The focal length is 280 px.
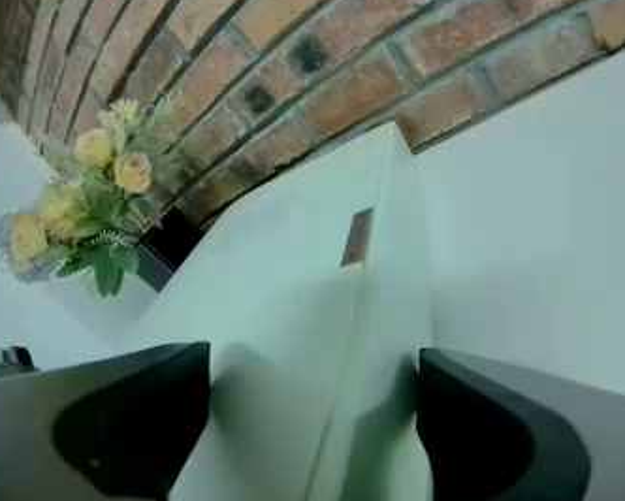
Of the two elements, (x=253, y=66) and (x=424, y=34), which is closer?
(x=424, y=34)

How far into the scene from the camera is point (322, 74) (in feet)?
0.82

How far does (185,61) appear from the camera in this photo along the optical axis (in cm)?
27.1

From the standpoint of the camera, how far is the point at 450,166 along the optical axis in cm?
24.1

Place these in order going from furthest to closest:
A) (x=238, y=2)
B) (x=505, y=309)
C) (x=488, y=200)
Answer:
(x=238, y=2)
(x=488, y=200)
(x=505, y=309)

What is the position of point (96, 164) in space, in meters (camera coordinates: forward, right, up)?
(0.230, -0.210, 0.078)

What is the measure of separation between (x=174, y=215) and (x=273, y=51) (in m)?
0.28

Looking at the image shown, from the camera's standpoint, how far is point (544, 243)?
14.7 centimetres

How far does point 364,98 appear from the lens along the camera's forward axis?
0.848 feet

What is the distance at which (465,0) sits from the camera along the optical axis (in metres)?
0.17

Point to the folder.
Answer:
(305, 279)

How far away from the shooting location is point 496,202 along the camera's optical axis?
0.19m

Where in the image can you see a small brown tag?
(356,236)

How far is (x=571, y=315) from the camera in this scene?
0.12m

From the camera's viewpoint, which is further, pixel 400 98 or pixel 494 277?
pixel 400 98

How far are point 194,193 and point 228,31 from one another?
0.24m

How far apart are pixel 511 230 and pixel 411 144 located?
15.2 centimetres

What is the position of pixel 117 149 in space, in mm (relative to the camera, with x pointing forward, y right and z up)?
(235, -191, 93)

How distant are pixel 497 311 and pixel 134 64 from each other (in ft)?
1.49
